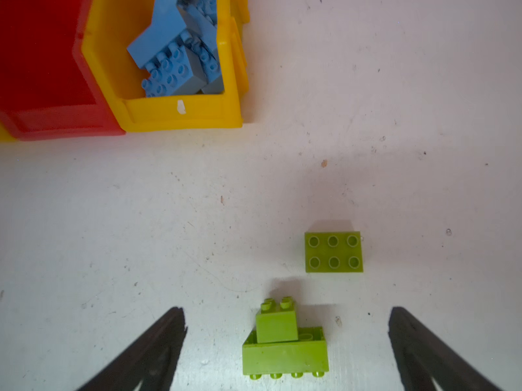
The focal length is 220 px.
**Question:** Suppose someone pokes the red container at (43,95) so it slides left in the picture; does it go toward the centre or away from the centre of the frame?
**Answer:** away from the centre

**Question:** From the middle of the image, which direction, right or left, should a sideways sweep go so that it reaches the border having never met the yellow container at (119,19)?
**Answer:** right

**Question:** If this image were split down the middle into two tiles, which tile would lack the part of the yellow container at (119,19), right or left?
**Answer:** right

